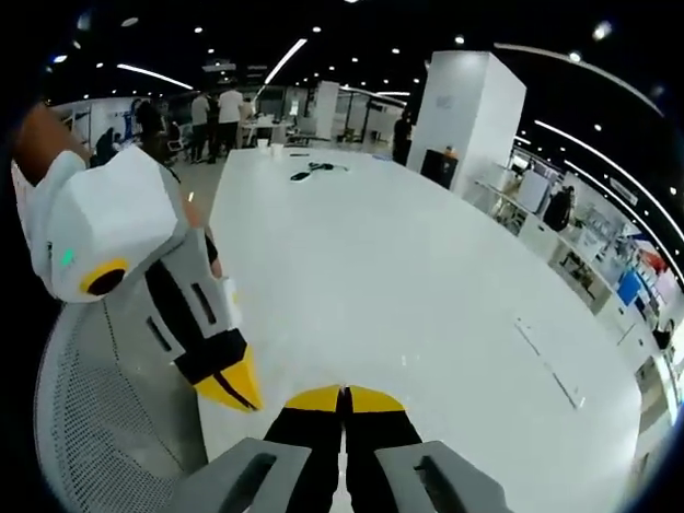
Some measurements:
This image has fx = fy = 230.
1. Which one is deeper in the image, the table at x=407, y=278 or the surface at x=294, y=284?
The table at x=407, y=278.
2. Using depth, how far is the surface at x=479, y=329 from the table at x=407, y=278? Roughly is fine.
Approximately 7 inches.
3. What's the range from the camera to the surface at x=171, y=251? Roughly is fine.
Approximately 4 inches.
